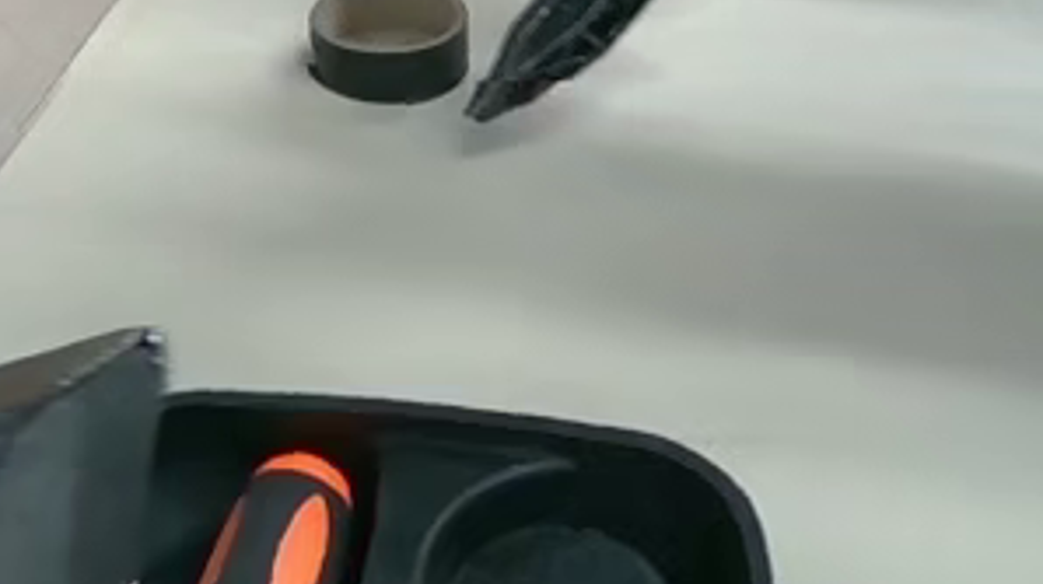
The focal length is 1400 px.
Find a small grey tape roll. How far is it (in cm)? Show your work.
Location: (390, 40)
Edges: (313, 41), (467, 41)
Apparent size = 467 − 313 = 154 px
Actual size ≈ 4.5 cm
Depth = focal length × actual size ÷ apparent size = 1400 × 4.5 ÷ 154 = 40.9 cm
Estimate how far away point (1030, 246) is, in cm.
35.4
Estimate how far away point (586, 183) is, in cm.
37.9
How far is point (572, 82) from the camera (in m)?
0.421
